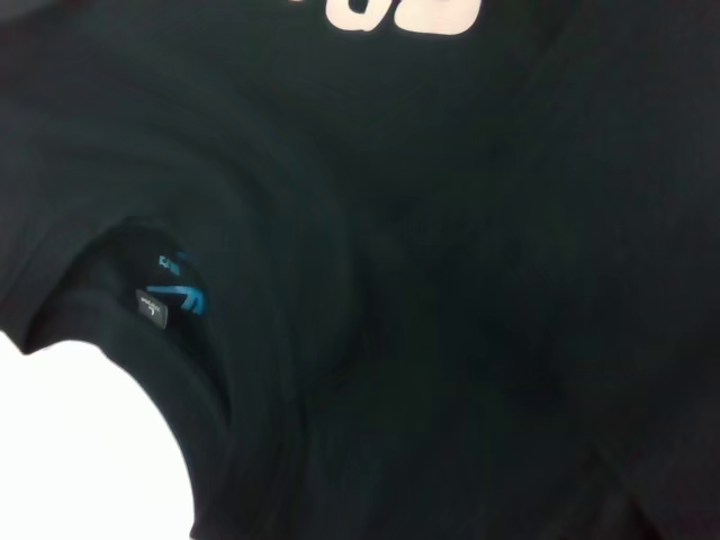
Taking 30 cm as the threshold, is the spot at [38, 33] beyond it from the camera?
yes
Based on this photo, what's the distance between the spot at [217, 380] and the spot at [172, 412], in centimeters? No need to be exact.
about 3 cm
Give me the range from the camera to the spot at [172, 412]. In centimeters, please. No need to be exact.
about 28 cm
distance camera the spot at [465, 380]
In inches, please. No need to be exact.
about 9 in
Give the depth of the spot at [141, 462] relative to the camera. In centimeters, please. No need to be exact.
about 29 cm
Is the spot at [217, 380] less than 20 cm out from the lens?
no
